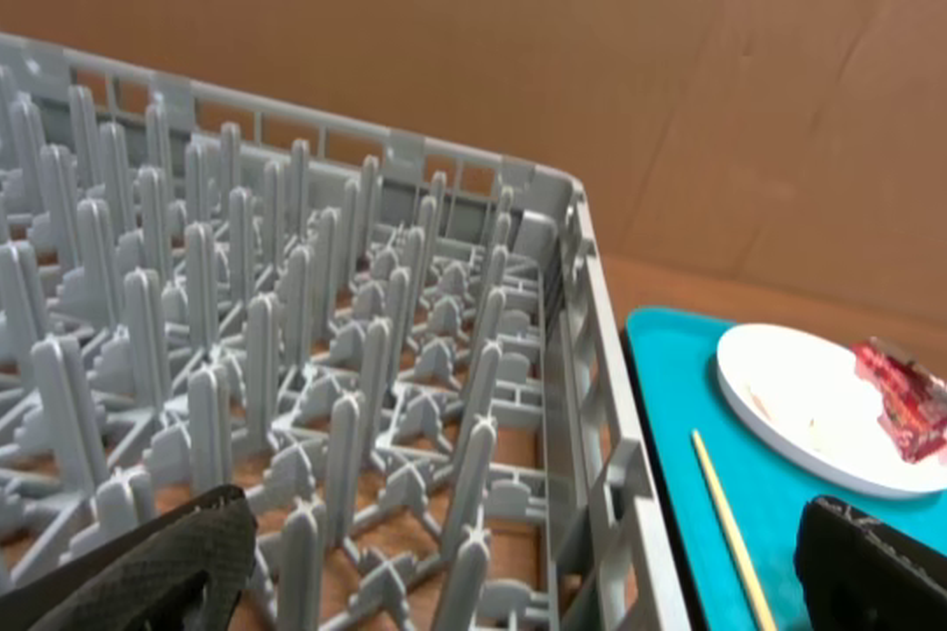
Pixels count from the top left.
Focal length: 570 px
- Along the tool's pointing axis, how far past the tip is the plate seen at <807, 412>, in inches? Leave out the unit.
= 11.5
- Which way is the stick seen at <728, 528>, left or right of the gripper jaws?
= right
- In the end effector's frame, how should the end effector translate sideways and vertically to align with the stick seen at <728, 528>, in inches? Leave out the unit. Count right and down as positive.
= (4.5, 7.0)
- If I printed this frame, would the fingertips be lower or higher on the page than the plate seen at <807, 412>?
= lower
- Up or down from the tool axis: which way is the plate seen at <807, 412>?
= down
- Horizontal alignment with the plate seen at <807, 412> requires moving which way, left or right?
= right
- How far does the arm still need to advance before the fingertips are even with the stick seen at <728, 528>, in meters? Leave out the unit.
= 0.166
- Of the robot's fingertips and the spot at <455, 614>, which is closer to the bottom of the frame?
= the spot at <455, 614>
